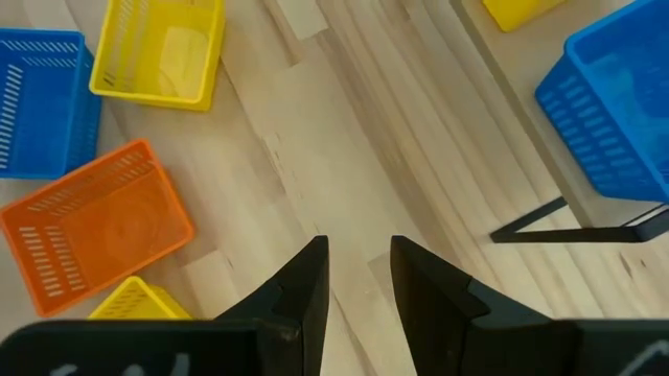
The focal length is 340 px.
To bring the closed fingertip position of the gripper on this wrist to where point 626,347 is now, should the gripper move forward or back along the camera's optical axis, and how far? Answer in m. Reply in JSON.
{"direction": "back", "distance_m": 0.073}

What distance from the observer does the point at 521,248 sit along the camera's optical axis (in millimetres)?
381

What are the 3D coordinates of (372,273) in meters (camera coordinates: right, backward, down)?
(0.045, -0.371, 0.090)

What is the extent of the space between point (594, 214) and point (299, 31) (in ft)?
1.164

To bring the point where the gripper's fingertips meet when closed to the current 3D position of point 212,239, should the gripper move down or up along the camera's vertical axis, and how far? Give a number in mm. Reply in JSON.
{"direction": "down", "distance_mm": 35}

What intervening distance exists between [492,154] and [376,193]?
5.73 inches

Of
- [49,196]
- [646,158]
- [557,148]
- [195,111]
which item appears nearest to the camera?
[646,158]

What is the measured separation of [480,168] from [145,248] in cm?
38.5

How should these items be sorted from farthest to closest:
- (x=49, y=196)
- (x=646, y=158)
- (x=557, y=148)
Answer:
(x=49, y=196)
(x=557, y=148)
(x=646, y=158)

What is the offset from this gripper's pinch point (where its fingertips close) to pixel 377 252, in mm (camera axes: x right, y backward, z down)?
(40, -266, 49)

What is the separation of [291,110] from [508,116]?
10.18 inches

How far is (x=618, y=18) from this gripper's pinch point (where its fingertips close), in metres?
0.213

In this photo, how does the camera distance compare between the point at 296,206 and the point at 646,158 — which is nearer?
the point at 646,158

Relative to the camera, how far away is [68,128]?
12.84 inches

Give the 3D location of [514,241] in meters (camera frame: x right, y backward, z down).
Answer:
(0.182, -0.336, 0.051)

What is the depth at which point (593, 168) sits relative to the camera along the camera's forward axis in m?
0.226

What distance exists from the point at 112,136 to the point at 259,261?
0.224 meters

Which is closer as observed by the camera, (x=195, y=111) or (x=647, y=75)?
(x=647, y=75)

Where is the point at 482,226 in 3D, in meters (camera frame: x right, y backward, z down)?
(0.170, -0.383, 0.040)

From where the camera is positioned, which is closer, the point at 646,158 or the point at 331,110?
the point at 646,158

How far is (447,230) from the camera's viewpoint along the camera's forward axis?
1.250 ft

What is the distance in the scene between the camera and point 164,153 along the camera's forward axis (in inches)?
15.20

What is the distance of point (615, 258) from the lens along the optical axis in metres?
0.382

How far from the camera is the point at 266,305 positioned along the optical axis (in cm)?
6.2

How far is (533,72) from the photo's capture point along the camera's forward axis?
25.0cm

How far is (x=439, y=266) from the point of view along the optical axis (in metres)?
0.081

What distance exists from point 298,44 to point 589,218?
34.4 centimetres
